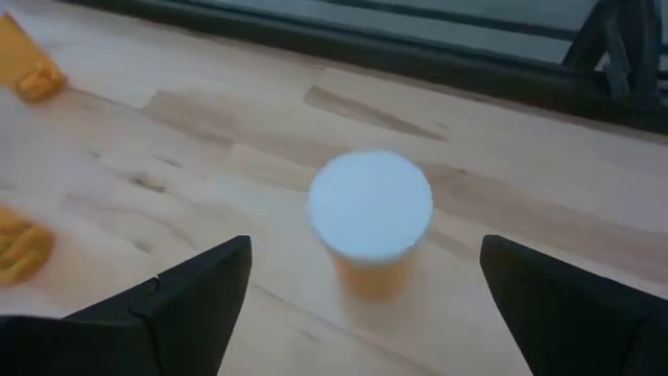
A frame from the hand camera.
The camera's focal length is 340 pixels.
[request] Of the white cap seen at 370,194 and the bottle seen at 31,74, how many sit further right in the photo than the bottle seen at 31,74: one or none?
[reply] one
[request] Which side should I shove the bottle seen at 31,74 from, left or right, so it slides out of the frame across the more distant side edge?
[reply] left
